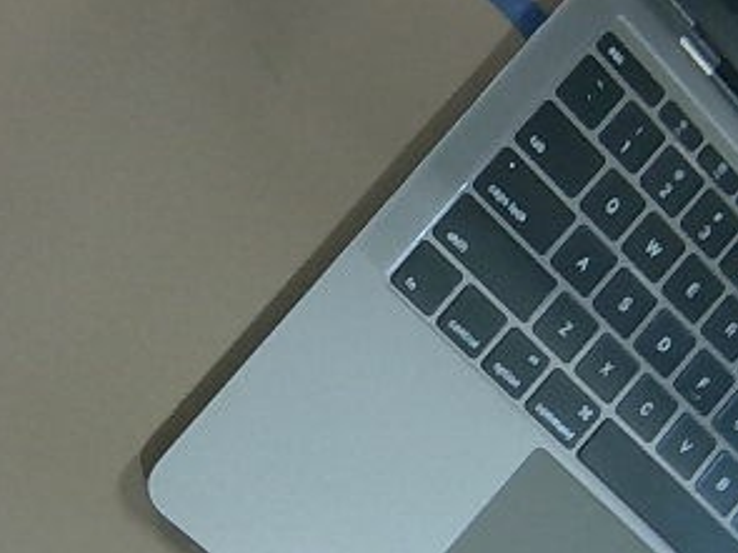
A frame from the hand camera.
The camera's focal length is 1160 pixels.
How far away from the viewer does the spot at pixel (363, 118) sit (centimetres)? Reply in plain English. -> Roughly 34.6 cm.
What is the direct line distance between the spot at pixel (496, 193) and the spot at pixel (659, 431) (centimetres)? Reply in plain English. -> approx 9.3 cm
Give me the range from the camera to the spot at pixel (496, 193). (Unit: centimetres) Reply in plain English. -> 35.2 cm or so.
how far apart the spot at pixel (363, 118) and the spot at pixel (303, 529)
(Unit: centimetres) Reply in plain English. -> They're about 12.2 cm apart.
